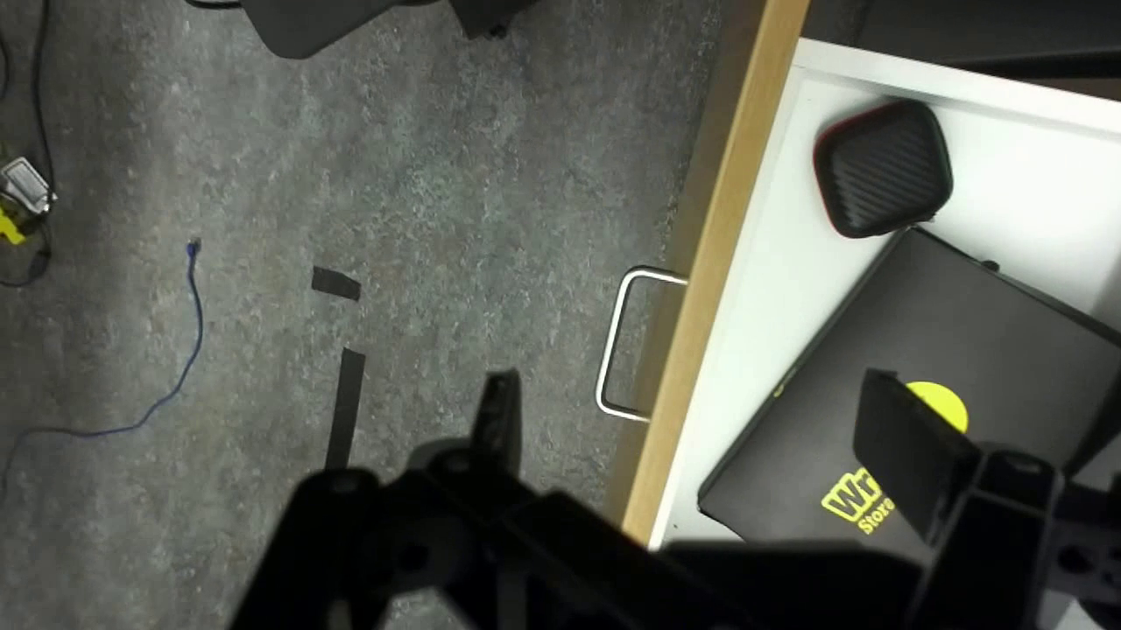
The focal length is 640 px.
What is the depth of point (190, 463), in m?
1.454
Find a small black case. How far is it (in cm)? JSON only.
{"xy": [881, 158], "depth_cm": 40.1}
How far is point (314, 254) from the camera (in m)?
1.251
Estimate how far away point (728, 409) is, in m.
0.500
